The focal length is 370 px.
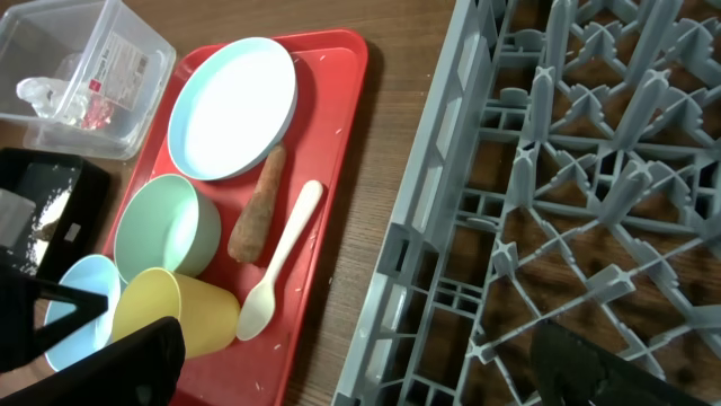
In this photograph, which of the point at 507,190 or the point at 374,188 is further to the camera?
the point at 374,188

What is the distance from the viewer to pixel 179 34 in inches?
21.78

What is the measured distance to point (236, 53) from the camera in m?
0.452

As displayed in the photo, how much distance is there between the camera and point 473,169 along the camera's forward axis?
0.300 metres

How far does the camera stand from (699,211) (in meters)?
0.228

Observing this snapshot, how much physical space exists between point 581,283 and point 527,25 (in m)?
0.223

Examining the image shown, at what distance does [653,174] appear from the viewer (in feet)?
0.750

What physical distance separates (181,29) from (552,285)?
0.597 meters

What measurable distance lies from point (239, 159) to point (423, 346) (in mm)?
272

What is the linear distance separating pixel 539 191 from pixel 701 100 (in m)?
0.114

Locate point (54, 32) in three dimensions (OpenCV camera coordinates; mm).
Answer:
(-495, -278, 593)

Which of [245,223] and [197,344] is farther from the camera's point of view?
[245,223]

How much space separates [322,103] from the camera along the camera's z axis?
1.278 ft

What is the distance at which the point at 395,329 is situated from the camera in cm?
22.6

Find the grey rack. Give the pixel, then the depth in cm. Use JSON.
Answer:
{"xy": [563, 169], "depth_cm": 24.4}

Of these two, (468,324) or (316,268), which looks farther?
(316,268)

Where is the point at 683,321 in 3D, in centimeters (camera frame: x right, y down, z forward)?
(19.9, 7.3, 22.0)

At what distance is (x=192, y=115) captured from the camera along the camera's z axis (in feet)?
1.509
